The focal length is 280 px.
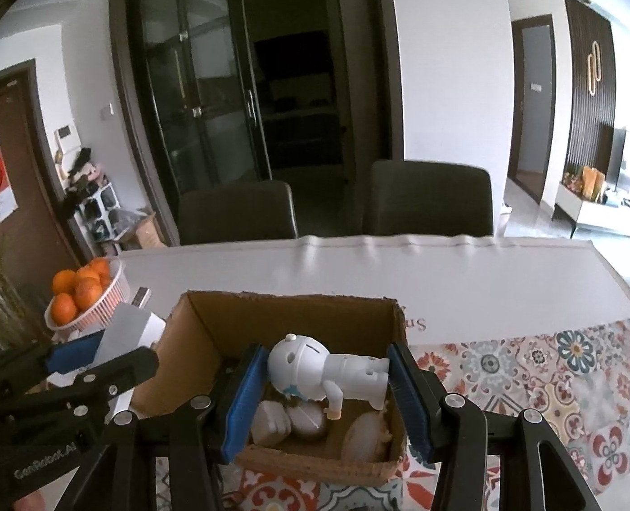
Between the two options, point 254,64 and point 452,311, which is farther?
point 254,64

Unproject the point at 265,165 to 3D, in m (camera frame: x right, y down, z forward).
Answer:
(-0.281, -0.509, 1.493)

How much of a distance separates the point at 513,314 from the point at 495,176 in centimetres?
120.9

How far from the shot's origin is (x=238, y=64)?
1.16 metres

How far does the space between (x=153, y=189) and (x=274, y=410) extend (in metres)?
1.75

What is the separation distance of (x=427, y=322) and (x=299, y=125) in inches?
55.72

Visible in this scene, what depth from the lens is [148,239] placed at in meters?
1.63

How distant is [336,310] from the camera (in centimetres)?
25.7

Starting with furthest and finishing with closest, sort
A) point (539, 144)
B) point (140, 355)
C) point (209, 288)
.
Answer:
1. point (539, 144)
2. point (209, 288)
3. point (140, 355)

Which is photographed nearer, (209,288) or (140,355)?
(140,355)

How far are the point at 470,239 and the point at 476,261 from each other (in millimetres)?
82

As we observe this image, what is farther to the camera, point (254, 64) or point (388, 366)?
point (254, 64)

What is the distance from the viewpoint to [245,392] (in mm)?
82

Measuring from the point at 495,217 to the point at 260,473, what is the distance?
1.70m

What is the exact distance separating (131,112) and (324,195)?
1375mm

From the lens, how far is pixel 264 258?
599 millimetres

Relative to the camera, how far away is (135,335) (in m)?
0.13

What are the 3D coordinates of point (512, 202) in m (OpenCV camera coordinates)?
(2.002, -0.591, 2.275)

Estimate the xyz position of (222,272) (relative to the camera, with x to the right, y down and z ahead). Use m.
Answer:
(-0.200, 0.035, 0.578)

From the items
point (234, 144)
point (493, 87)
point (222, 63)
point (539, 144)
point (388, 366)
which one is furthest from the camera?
point (539, 144)

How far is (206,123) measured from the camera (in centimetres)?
139.3

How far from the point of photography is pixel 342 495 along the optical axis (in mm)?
211

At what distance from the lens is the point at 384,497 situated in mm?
202
